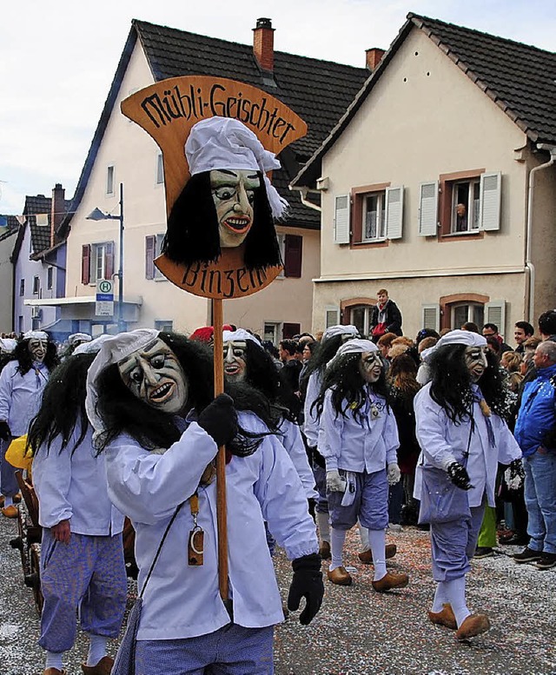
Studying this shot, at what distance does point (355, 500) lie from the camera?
7.41 meters

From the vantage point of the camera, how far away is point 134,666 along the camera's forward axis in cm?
332

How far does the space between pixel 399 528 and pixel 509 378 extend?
5.95 feet

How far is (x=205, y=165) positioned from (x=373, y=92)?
18429 millimetres

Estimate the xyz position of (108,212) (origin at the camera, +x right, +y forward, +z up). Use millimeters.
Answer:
(-5635, 32625, 4151)

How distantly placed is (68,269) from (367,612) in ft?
98.4

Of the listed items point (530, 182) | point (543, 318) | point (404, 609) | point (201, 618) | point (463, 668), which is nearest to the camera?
point (201, 618)

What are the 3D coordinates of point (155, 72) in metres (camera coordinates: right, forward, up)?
(-3.50, 28.03, 7.55)

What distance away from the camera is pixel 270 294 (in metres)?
27.5

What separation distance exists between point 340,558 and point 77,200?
2815 centimetres

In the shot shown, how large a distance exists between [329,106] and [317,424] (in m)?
23.0

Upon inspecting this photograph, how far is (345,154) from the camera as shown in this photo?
22.0m

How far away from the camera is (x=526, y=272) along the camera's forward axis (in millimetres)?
18031

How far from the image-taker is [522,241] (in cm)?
1819

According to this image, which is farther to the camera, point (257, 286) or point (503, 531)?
point (503, 531)

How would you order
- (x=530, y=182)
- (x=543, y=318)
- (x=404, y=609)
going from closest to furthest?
(x=404, y=609) < (x=543, y=318) < (x=530, y=182)

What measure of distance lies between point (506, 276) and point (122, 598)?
46.8 feet

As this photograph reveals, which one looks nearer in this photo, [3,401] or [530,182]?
[3,401]

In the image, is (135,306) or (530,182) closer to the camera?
(530,182)

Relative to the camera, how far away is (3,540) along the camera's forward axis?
29.5 ft

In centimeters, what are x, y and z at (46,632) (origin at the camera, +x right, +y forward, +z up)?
(-119, 507, -152)

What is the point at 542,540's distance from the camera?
828 centimetres

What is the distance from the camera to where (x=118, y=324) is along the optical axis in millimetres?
28250
